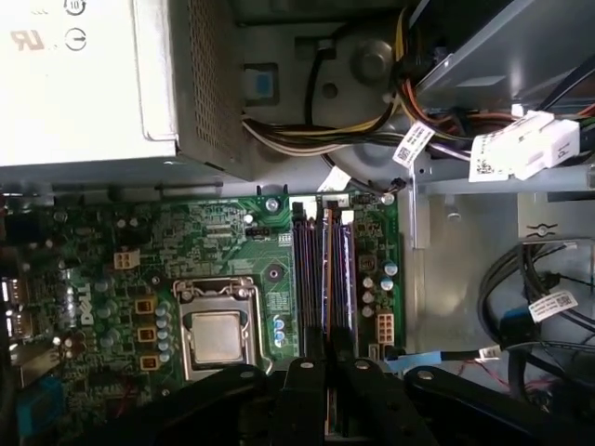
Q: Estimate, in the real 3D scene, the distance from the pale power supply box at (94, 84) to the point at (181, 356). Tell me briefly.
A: Roughly 0.190 metres in a straight line.
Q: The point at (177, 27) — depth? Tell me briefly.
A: Close to 0.089 metres.
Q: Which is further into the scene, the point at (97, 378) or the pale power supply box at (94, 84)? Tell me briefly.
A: The point at (97, 378), I'd say.
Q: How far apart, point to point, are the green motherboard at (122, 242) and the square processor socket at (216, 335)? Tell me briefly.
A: Roughly 0.083 metres in a straight line.
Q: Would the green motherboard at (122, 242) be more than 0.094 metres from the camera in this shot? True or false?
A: True.
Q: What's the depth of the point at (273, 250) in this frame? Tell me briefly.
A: The depth is 0.232 metres.
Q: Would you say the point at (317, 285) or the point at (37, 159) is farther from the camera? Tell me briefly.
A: The point at (317, 285) is further.
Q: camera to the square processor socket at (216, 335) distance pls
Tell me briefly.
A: 0.230 metres.
